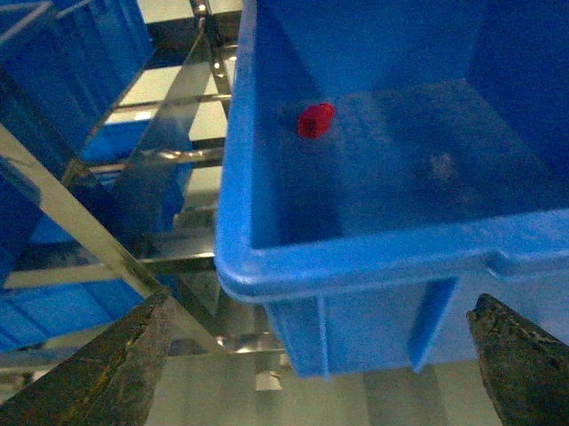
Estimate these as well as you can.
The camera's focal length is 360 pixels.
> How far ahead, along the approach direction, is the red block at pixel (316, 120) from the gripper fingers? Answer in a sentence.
In the pointing direction, the distance still to close between the jaws and the red block at pixel (316, 120) is 43.6 centimetres.
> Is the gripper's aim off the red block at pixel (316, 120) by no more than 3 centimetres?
no
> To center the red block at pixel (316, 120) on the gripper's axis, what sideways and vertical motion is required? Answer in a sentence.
In the end effector's frame, pointing the fingers straight at the red block at pixel (316, 120) calls for a shift of 1.8 centimetres right and 5.8 centimetres down.
